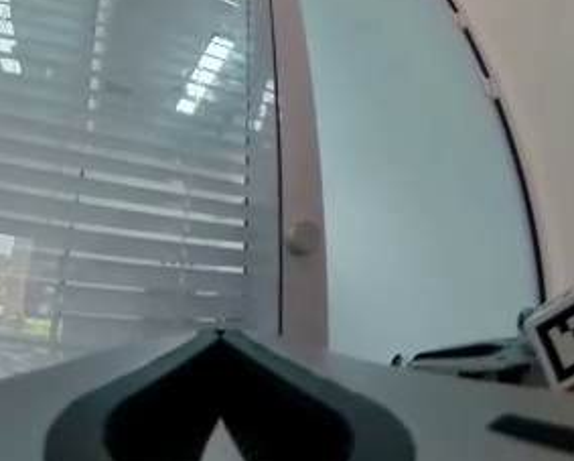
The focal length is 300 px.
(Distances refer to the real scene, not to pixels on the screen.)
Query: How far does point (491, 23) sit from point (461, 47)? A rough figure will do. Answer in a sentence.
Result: The estimated distance from point (491, 23) to point (461, 47) is 51 centimeters.
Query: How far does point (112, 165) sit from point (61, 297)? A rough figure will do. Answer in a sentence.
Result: The estimated distance from point (112, 165) to point (61, 297) is 11 centimeters.
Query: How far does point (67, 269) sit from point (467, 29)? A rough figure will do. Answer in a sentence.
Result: The estimated distance from point (67, 269) to point (467, 29) is 145 centimeters.
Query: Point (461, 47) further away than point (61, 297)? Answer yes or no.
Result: Yes.
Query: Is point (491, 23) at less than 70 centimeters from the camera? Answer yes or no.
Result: No.
